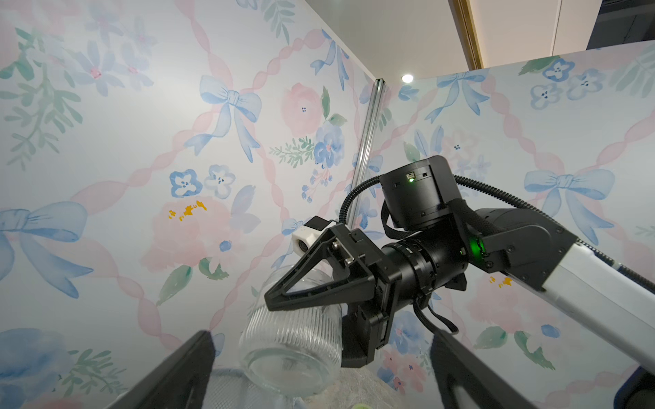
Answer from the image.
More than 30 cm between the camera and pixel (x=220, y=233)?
yes
